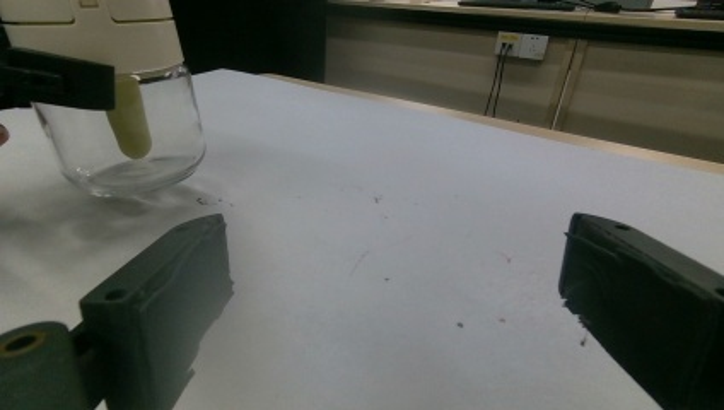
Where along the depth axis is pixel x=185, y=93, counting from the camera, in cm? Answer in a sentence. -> In this image, the depth of pixel x=185, y=93 is roughly 22.8cm.
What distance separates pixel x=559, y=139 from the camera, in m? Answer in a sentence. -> The camera is separated from pixel x=559, y=139 by 0.457m.
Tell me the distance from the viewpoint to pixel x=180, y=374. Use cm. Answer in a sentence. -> Pixel x=180, y=374 lies at roughly 6.9cm from the camera.
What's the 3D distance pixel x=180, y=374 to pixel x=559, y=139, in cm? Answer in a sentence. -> A straight line from pixel x=180, y=374 to pixel x=559, y=139 would be 49.0cm long.
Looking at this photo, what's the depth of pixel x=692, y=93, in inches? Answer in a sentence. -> The camera sees pixel x=692, y=93 at a depth of 44.8in.
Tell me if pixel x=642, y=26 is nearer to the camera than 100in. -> yes
